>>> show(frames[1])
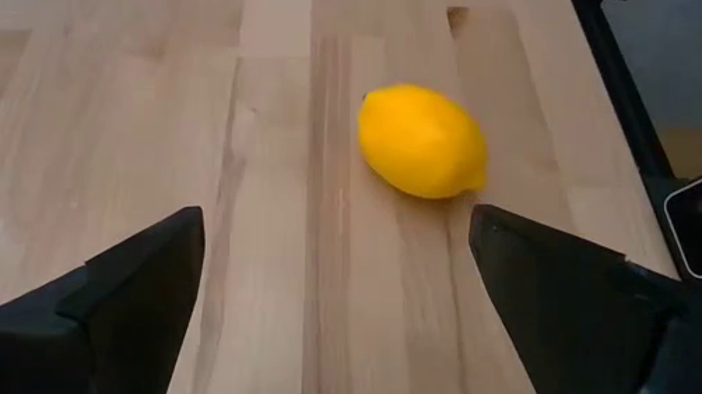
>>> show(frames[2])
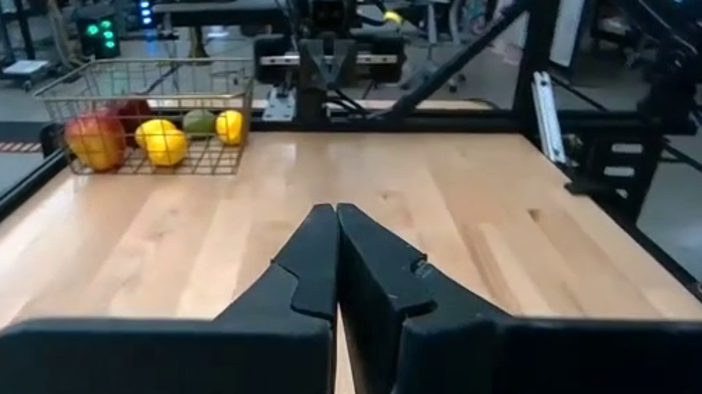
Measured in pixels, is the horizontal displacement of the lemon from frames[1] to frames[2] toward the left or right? left
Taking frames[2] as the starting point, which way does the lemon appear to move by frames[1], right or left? right
